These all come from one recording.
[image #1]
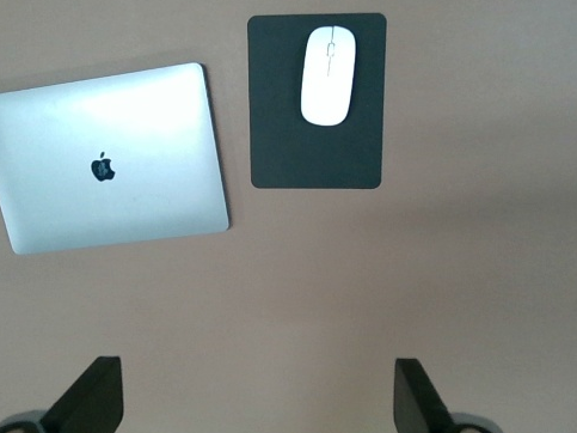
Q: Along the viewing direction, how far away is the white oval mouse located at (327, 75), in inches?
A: Roughly 21.2 inches
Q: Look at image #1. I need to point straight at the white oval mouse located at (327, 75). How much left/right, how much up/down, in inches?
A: 2.3 inches to the right; 7.1 inches up
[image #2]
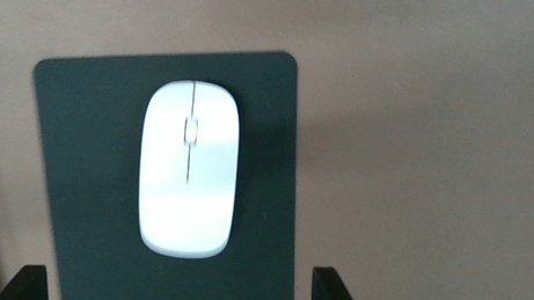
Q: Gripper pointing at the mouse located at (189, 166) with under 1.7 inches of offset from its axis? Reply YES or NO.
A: YES
